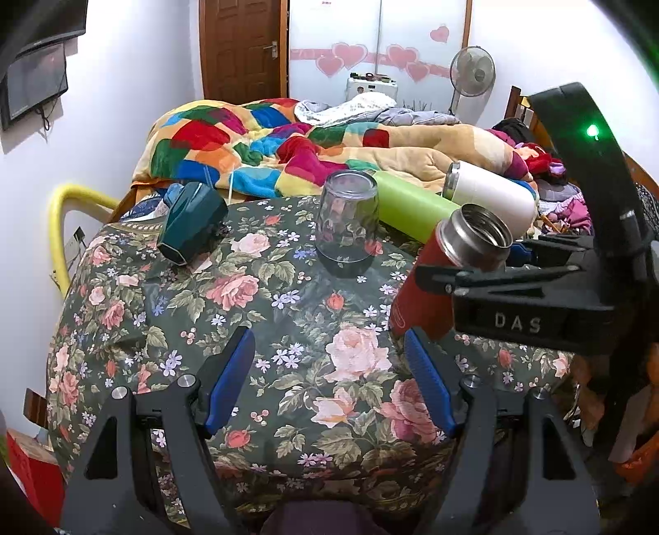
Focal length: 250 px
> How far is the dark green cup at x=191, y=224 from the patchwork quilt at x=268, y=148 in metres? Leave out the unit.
0.553
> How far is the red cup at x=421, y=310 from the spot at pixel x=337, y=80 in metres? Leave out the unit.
2.138
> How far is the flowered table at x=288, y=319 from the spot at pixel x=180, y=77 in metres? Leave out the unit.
2.645
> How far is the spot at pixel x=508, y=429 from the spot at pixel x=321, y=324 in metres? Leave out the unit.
0.193
